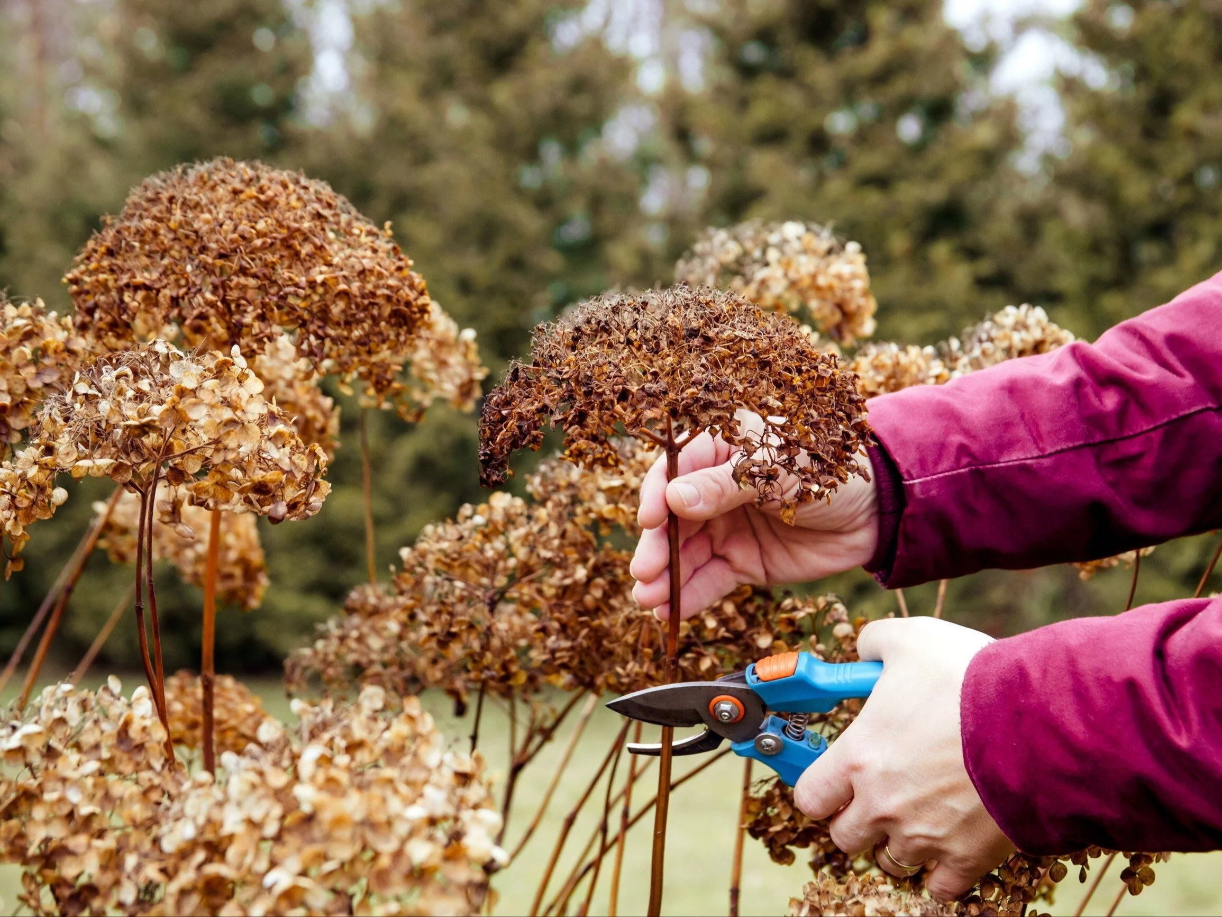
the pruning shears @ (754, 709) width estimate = 46 millimetres.
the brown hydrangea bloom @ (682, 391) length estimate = 122 millimetres.
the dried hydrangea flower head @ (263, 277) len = 149 millimetres.
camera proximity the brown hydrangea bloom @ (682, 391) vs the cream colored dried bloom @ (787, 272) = The brown hydrangea bloom.
